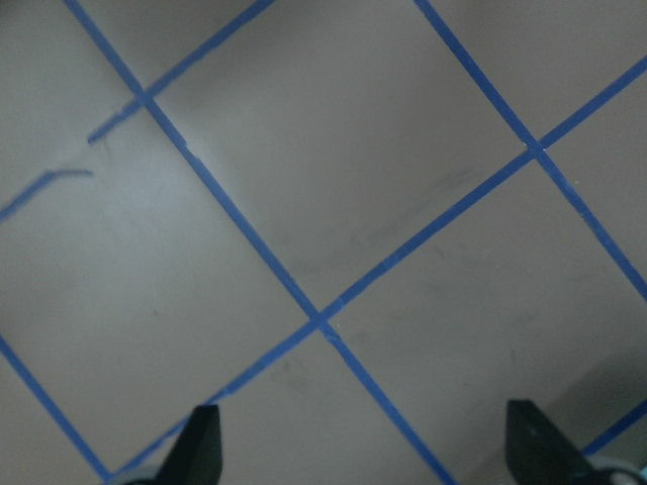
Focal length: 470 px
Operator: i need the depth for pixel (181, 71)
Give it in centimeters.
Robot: approximately 40.9 centimeters
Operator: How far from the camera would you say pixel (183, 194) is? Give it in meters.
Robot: approximately 0.412 meters
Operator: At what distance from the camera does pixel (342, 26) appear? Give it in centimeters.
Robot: approximately 40.3 centimeters
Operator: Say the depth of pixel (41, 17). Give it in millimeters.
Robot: approximately 411 millimeters
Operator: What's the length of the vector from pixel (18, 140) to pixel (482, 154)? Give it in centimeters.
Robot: approximately 41.0 centimeters
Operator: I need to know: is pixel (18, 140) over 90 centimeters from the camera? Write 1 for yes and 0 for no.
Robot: 0
